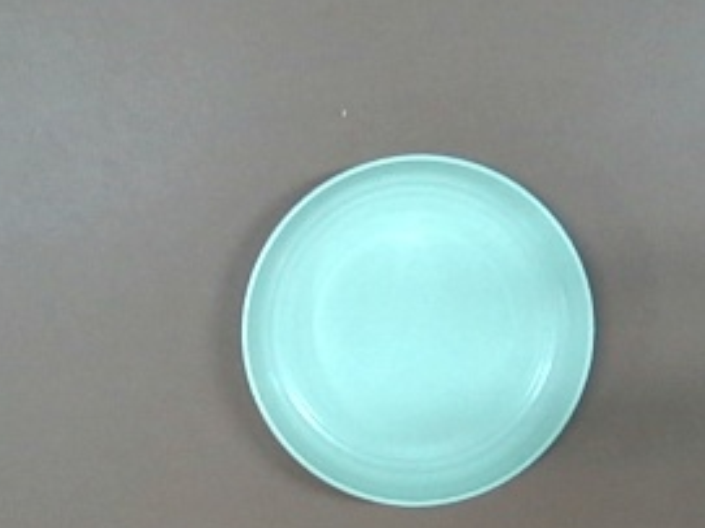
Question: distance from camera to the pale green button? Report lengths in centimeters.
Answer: 54.2 cm

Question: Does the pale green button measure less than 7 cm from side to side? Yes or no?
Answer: No

